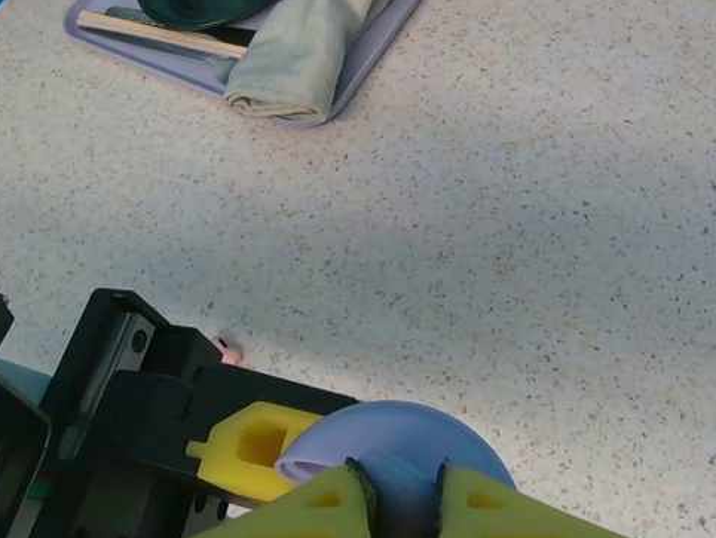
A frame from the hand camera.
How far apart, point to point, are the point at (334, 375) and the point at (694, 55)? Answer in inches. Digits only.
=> 13
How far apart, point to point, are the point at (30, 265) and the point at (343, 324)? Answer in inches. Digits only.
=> 10
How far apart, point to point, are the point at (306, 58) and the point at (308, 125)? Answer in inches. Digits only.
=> 2
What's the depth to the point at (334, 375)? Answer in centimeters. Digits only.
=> 36
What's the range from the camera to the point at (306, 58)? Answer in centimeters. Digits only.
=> 41
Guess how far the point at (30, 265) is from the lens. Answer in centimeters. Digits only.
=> 46
